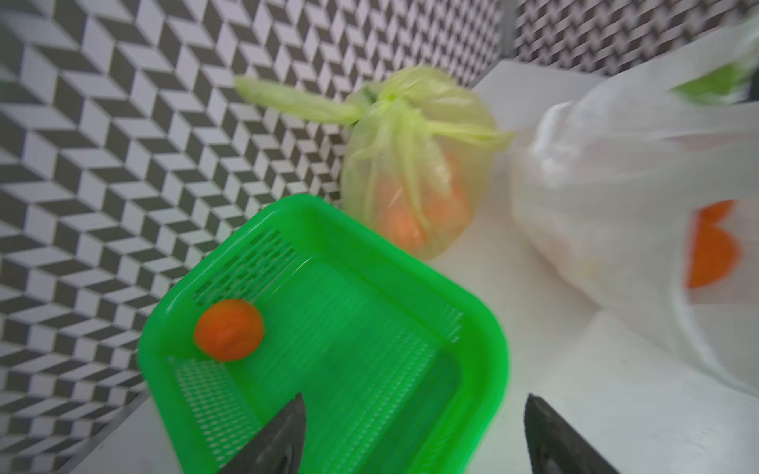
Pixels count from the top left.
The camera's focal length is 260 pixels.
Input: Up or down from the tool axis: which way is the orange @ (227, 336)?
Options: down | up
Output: down
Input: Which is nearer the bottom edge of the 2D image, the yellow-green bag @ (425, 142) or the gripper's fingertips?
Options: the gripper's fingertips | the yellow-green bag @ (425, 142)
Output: the gripper's fingertips
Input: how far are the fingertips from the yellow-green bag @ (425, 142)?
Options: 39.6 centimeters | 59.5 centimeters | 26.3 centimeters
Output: 26.3 centimeters
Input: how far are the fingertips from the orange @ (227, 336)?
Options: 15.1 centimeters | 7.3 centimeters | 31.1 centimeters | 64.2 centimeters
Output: 31.1 centimeters
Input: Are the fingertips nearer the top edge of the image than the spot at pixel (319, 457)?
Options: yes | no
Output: yes
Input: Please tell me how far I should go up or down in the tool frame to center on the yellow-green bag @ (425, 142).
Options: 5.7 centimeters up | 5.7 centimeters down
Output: 5.7 centimeters up
